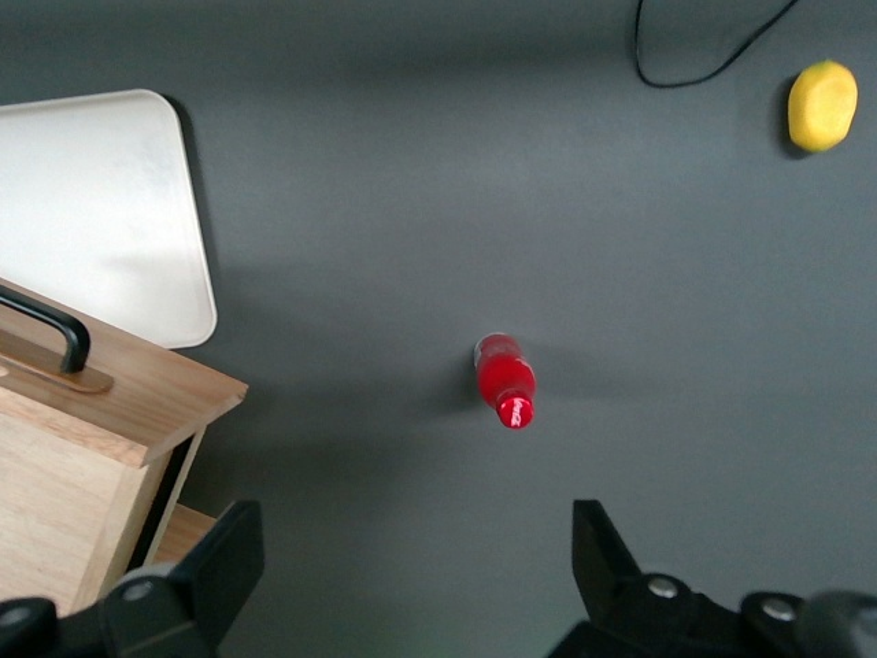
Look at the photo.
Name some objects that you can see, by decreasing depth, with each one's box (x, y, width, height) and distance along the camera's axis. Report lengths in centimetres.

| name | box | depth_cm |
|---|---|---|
| white tray | [0, 90, 217, 258] | 56.9 |
| yellow lemon | [788, 60, 70, 92] | 49.9 |
| red bottle | [474, 333, 62, 96] | 44.3 |

